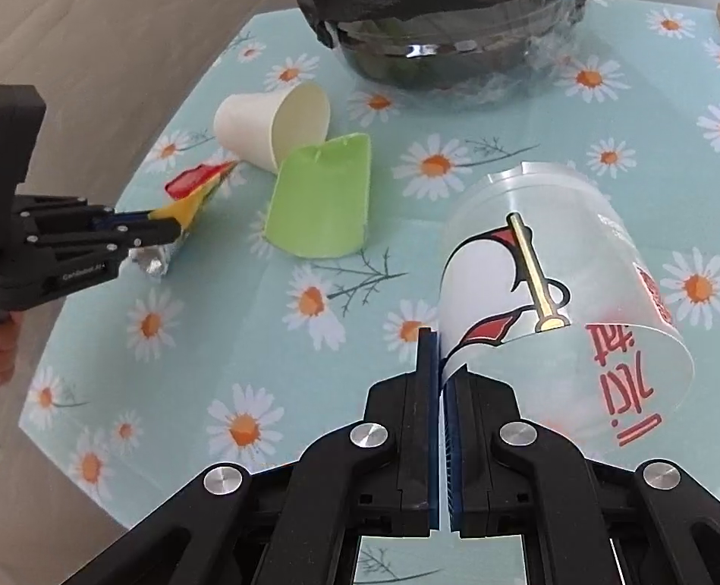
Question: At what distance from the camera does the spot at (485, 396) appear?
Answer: The depth is 3.8 in.

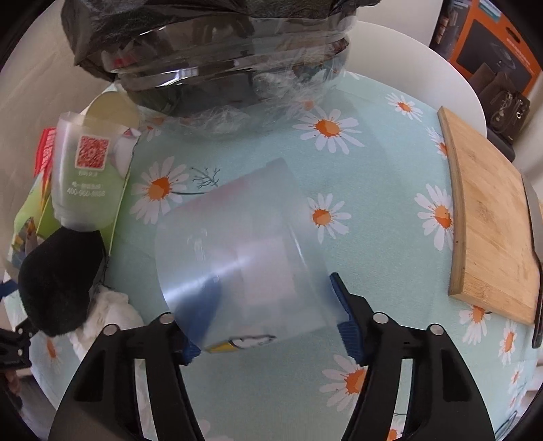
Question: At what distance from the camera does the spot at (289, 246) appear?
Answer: The depth is 3.0 in.

